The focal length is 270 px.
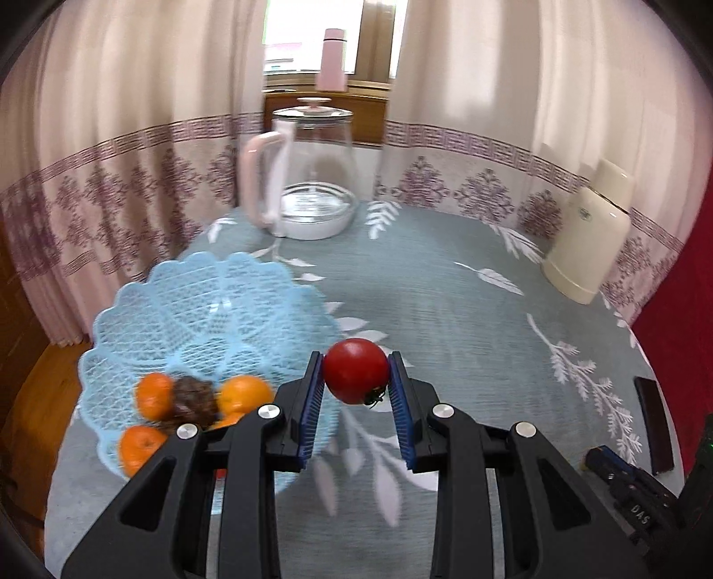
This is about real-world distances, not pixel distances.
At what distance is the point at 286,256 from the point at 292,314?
0.483 feet

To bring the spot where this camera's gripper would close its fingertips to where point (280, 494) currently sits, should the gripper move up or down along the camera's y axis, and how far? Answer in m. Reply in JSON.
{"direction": "down", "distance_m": 0.106}

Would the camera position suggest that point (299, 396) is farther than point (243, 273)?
No

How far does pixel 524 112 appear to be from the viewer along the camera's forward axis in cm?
39.3

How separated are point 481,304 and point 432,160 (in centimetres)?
35.1

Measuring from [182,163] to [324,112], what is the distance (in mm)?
394

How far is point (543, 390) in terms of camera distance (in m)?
0.228

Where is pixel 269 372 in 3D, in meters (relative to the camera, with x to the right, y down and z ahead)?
(-0.073, 0.069, 0.223)

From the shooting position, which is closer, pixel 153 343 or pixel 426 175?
pixel 153 343

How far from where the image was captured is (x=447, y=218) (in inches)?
19.76

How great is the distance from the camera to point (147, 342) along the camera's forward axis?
19.8 cm

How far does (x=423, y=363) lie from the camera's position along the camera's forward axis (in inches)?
9.90

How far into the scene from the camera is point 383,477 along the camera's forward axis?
0.547 feet

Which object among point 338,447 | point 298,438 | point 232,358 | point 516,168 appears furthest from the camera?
point 516,168

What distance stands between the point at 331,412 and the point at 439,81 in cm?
57.3

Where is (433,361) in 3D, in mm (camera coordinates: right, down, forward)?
(78, 68, 254)

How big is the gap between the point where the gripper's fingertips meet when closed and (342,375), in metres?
0.019

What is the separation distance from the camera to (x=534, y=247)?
0.477 m

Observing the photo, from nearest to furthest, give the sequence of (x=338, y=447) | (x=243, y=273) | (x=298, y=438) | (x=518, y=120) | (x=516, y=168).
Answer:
(x=298, y=438)
(x=338, y=447)
(x=243, y=273)
(x=518, y=120)
(x=516, y=168)

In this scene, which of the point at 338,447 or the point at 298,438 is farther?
the point at 338,447

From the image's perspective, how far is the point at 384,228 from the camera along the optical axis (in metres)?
0.445

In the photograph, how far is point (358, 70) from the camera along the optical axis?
0.526 m

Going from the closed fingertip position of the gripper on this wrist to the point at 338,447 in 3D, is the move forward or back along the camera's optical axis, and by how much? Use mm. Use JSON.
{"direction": "forward", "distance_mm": 52}

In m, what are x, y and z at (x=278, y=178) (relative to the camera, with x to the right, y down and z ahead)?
(-0.102, -0.153, 0.340)

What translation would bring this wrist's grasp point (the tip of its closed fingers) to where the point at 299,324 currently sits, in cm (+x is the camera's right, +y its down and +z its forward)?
(-4.6, -0.7, 9.9)

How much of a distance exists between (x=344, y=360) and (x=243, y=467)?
0.214ft

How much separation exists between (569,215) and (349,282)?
39.6 centimetres
